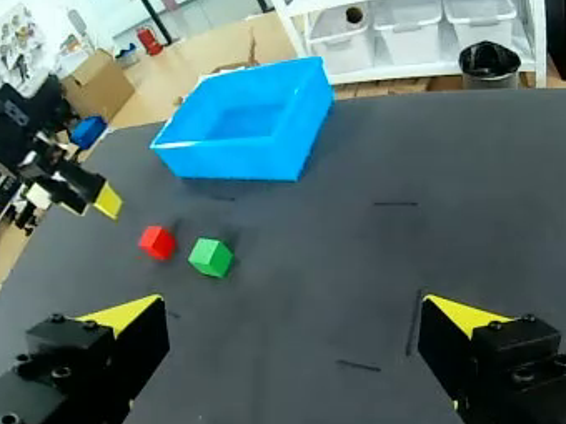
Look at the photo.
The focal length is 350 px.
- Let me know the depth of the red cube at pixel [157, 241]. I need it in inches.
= 16.5
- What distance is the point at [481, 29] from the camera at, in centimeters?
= 109.9
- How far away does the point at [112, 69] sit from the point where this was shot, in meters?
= 2.890
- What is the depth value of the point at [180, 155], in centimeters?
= 46.5
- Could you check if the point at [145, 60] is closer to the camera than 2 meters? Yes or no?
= No.
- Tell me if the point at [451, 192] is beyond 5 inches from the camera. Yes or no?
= Yes.
